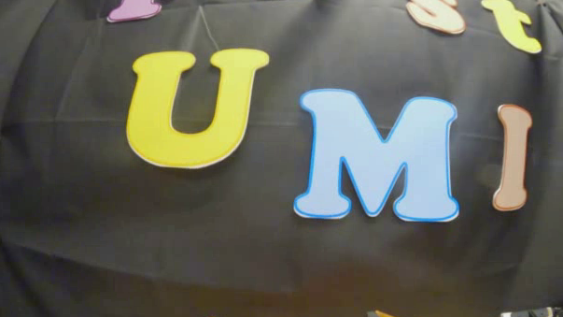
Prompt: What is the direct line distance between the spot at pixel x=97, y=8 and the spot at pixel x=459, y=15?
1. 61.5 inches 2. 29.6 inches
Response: 2.

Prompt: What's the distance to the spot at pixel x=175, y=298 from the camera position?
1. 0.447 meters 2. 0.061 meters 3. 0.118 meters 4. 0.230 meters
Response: 1.

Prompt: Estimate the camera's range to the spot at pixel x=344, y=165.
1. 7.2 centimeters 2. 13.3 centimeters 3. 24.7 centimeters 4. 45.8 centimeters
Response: 4.

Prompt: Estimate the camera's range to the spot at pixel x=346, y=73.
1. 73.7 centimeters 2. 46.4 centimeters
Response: 2.

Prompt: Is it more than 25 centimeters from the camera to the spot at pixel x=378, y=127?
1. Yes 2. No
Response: 1.

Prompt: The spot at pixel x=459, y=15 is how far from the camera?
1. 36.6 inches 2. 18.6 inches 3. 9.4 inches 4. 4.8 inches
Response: 2.

